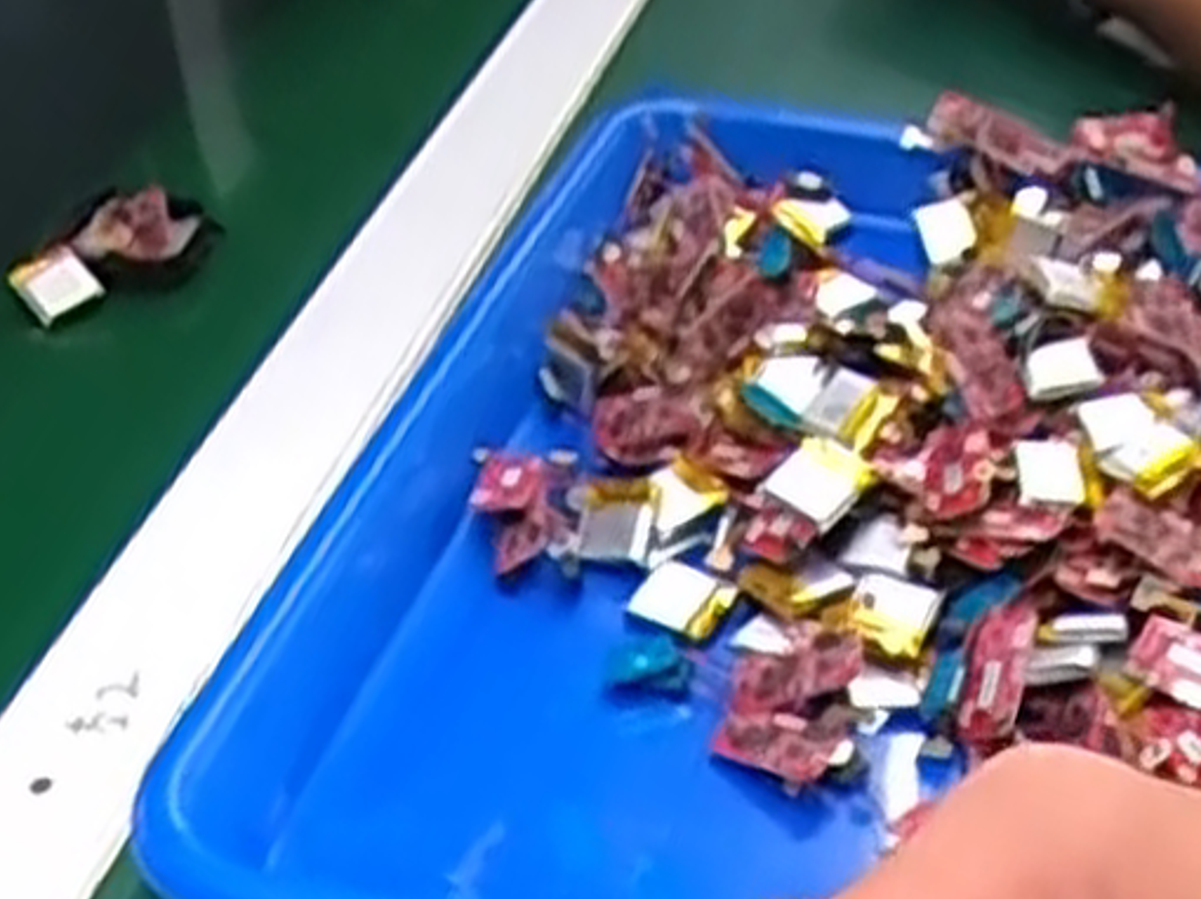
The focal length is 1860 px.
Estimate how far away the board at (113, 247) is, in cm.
54.2
